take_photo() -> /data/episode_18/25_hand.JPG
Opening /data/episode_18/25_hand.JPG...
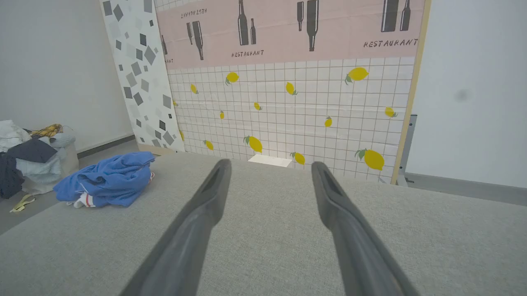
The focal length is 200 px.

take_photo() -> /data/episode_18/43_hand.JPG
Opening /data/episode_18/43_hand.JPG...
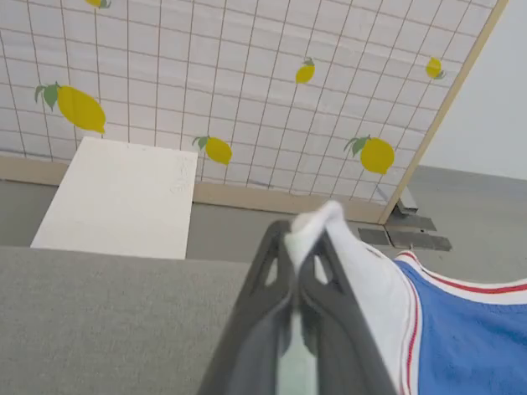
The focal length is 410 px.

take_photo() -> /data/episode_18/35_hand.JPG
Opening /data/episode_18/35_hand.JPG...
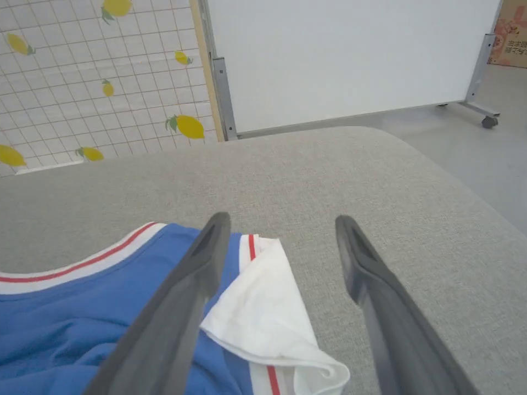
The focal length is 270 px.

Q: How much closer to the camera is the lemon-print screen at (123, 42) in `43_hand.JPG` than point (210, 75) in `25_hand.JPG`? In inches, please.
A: 16.0 inches.
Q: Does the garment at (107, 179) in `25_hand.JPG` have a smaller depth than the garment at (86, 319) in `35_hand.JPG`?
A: No.
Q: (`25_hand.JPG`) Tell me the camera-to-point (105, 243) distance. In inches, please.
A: 12.3 inches.
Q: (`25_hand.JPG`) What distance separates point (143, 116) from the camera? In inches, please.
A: 57.5 inches.
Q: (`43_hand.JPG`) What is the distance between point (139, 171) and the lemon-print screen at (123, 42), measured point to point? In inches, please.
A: 8.7 inches.
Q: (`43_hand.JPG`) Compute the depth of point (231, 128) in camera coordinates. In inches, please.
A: 31.4 inches.
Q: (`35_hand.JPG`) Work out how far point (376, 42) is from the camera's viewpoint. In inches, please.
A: 39.6 inches.
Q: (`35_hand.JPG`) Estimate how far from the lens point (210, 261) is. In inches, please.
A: 3.3 inches.
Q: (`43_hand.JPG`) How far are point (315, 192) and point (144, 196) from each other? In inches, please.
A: 15.2 inches.
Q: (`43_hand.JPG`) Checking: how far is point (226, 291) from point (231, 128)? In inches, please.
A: 19.7 inches.
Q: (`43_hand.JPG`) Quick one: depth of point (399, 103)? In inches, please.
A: 30.7 inches.
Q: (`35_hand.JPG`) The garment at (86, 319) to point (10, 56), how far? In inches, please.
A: 34.8 inches.
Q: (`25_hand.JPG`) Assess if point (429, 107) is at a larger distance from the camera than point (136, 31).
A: No.
